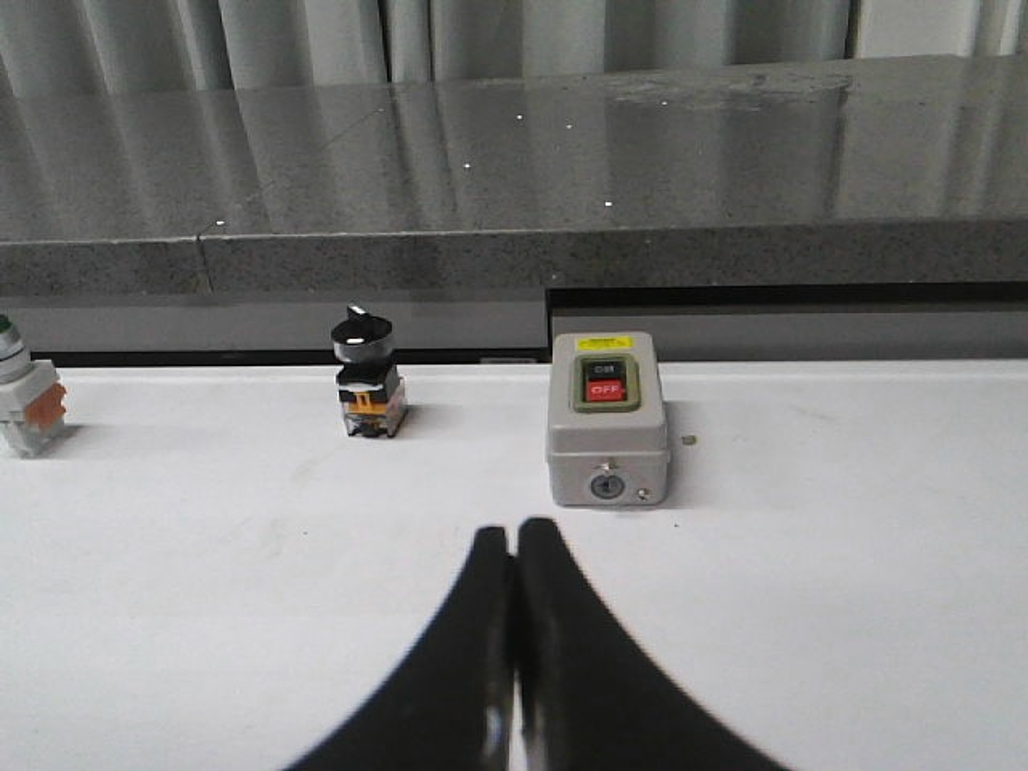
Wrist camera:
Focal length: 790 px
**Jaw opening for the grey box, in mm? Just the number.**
56

